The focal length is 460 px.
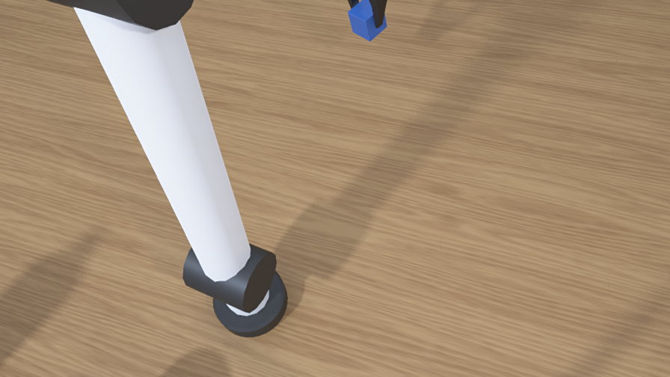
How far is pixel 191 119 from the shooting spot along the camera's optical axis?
0.358 m

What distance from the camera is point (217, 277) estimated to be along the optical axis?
53.0 centimetres

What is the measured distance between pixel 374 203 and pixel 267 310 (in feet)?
0.800

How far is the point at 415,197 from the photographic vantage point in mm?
756

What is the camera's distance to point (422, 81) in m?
0.891

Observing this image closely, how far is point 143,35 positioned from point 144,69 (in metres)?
0.025

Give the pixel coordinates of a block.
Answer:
(364,21)

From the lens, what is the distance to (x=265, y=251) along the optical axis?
56.2 centimetres

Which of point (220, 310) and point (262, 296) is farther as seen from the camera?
point (220, 310)

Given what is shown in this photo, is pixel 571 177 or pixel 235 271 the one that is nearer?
pixel 235 271

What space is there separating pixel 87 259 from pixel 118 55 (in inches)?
21.56

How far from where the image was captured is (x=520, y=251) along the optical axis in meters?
0.692

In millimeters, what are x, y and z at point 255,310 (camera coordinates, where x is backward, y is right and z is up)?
(-630, -108, -166)

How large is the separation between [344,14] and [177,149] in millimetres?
749

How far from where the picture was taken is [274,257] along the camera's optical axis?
58.3 centimetres

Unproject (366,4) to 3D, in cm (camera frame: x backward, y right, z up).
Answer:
(-73.8, 5.1, 29.3)

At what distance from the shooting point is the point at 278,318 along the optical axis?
64.8 cm

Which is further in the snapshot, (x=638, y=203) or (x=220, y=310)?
(x=638, y=203)
